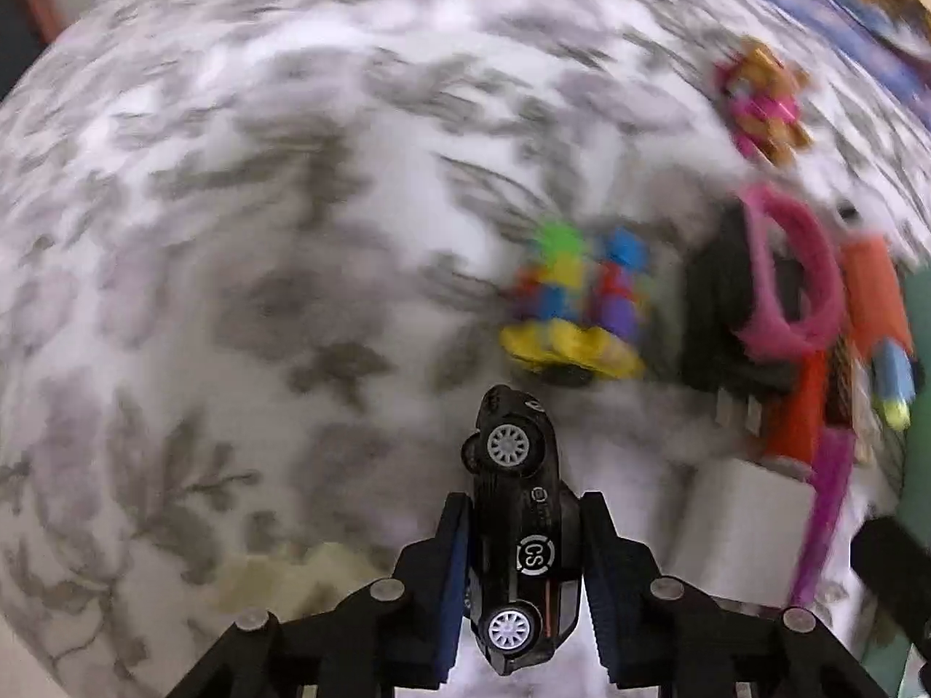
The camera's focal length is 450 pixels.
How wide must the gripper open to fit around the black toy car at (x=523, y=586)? 27mm.
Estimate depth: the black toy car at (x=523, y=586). 102mm.
